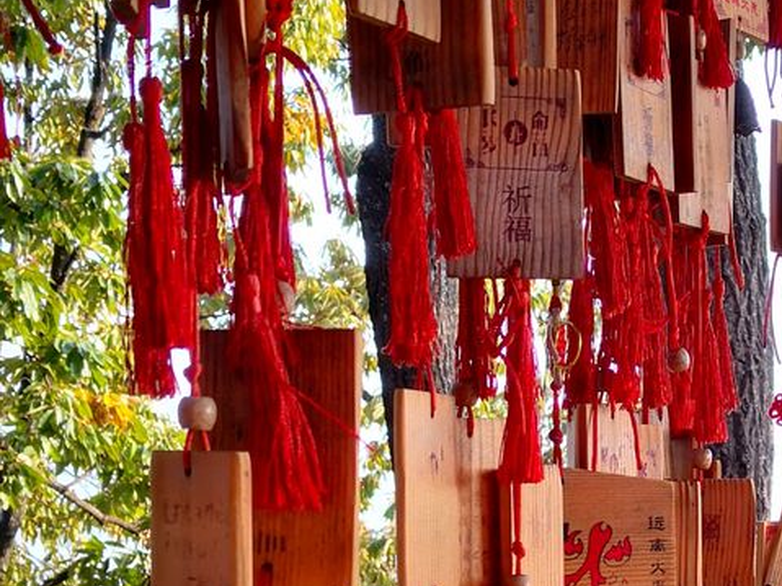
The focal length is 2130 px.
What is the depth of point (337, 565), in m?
0.790
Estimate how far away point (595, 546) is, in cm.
102.1
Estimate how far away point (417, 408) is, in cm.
87.8
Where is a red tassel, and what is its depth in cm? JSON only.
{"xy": [154, 253], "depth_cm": 75.7}
